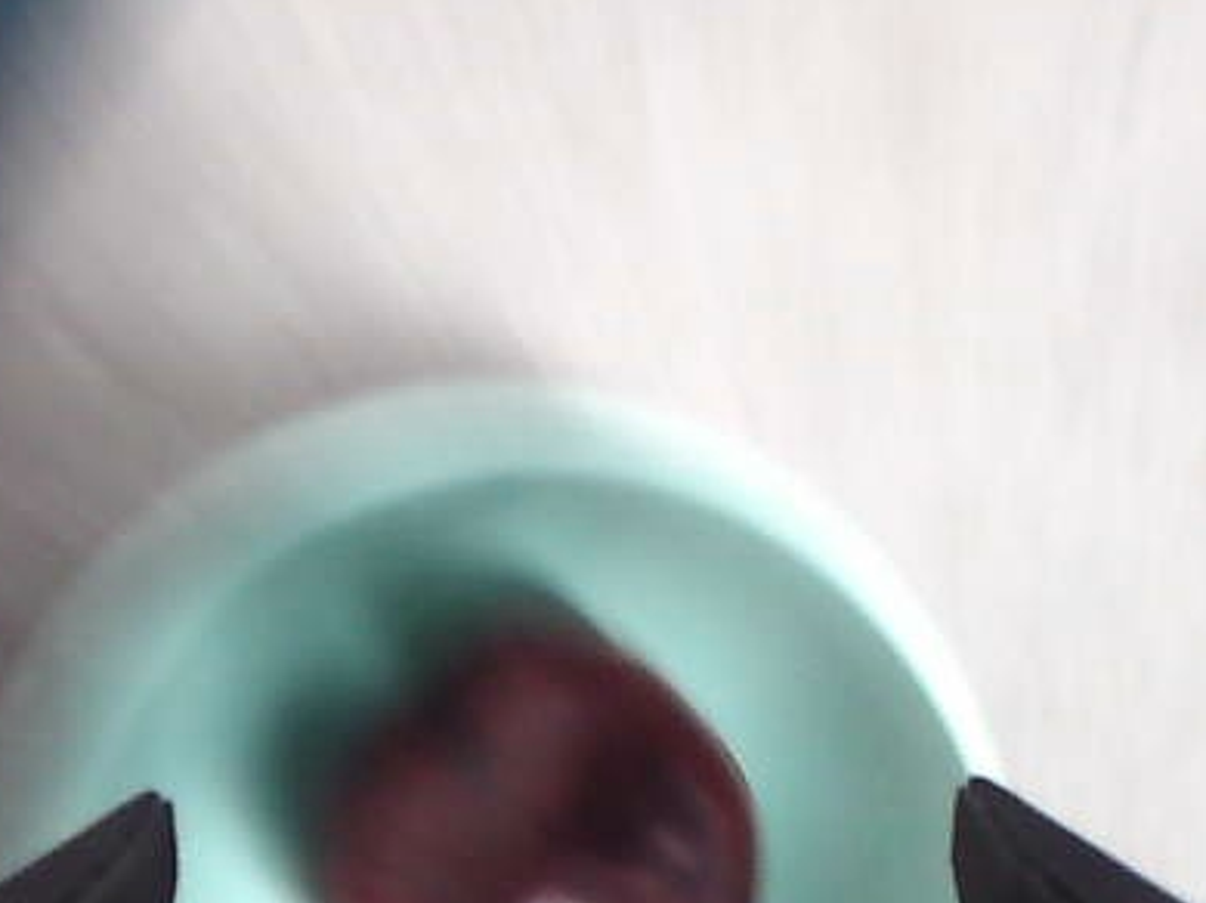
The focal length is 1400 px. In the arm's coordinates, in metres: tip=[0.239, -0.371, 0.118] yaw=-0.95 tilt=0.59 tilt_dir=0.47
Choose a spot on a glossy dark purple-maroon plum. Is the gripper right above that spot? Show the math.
Glossy dark purple-maroon plum: at (542, 824)
Where the gripper would land: (540, 820)
Offset right in the picture ≈ 0.000 m
Offset up in the picture ≈ 0.000 m
Picture right, in the arm's axes = (cos(yaw), sin(yaw)) = (cos(-0.95), sin(-0.95)) = (0.582, -0.813)
Picture up, in the arm's axes = (-sin(yaw), cos(yaw)) = (0.813, 0.582)
Move = offset right × picture right + offset up × picture up = 0.000 × (0.582, -0.813) + 0.000 × (0.813, 0.582) = (0.000, 0.000) m
New position = tip + move = (0.239, -0.371) + (0.000, 0.000) = (0.239, -0.371) m
Length of the move = √(0.000² + 0.000²) = 0.000 m
Lined up (within 0.02 m)? 0.000 < 0.02, so yes
